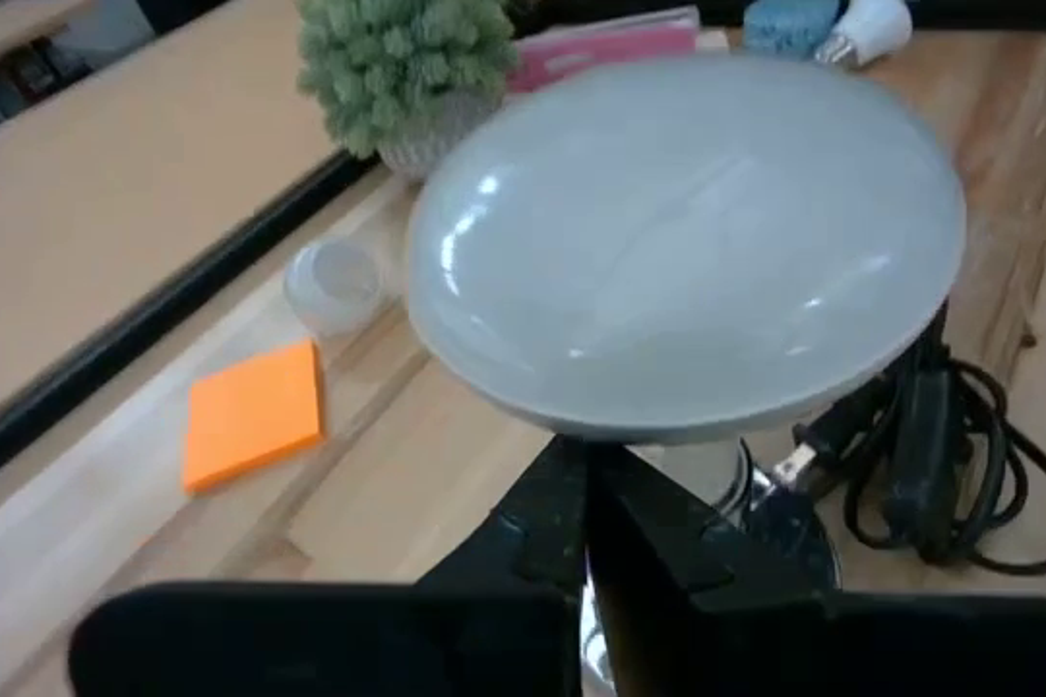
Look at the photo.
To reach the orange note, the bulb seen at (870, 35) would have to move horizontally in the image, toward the left.
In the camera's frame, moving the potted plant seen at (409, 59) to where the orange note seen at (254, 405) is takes 0.077 m to the left, 0.208 m down and 0.042 m back.
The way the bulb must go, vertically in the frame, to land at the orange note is down.
